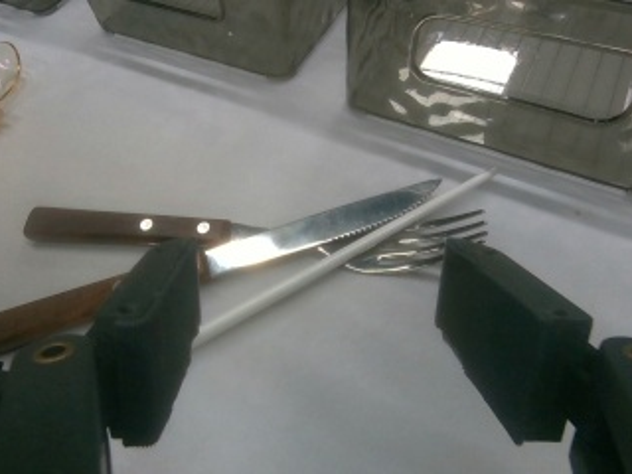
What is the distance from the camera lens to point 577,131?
183mm

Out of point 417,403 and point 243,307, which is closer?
point 417,403

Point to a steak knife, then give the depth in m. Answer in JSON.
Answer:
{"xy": [307, 232], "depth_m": 0.185}

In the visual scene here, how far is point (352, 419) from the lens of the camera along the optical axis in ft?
0.50

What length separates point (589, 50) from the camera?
0.16 meters

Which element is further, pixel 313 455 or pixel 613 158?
pixel 613 158

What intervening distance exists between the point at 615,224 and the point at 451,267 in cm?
13.5

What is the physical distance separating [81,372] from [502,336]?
6.9cm

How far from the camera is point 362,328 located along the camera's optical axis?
0.17 m

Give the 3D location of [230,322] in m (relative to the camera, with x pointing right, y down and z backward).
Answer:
(-0.035, 0.035, -0.172)

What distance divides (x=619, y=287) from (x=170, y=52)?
26.6 cm

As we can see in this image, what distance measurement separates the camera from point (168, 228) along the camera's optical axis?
0.607 feet

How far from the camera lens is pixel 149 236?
0.606 ft

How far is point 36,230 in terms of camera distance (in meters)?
0.19

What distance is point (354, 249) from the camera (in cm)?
18.3

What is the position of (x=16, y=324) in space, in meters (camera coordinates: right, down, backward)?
(-0.121, 0.035, -0.162)

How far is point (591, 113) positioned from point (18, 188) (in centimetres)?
26.6

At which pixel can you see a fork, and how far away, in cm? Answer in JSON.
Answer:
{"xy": [415, 245], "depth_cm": 18.6}
